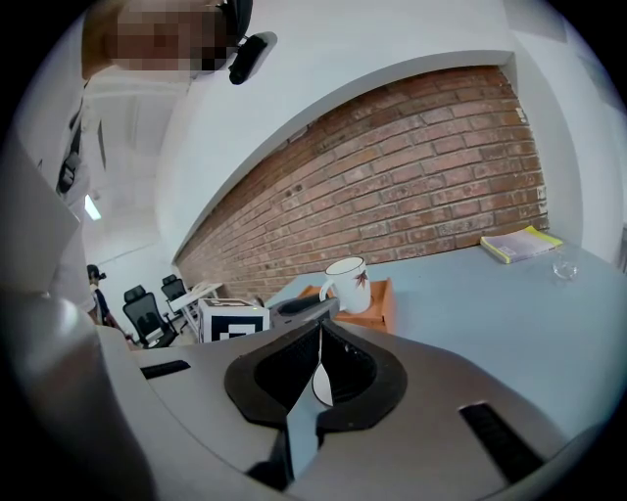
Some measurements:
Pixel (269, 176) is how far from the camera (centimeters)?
73.2 cm
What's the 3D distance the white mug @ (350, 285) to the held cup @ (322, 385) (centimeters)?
18.5 cm
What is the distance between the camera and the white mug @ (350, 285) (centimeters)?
24.1 cm
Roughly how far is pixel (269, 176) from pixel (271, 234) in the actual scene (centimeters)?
33.1 cm
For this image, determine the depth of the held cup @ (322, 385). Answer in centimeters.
20.2 cm
